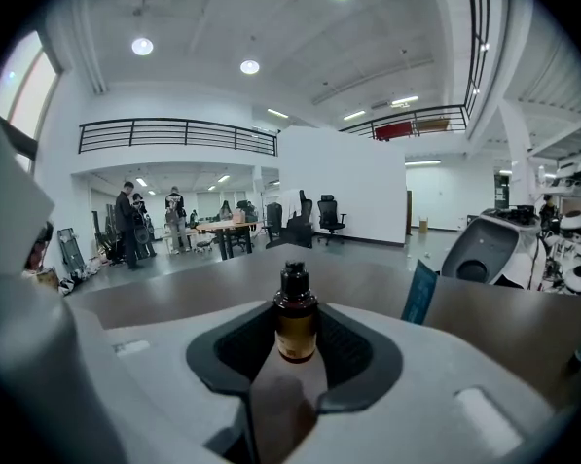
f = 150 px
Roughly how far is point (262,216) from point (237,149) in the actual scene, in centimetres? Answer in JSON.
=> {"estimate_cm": 219.3}
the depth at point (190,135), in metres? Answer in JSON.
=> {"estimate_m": 3.192}
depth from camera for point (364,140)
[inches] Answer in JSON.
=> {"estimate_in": 106.9}
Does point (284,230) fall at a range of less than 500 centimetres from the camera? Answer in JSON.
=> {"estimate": true}
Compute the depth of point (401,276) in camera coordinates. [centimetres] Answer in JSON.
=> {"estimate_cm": 27.2}
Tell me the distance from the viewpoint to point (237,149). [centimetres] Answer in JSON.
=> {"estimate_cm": 396.0}
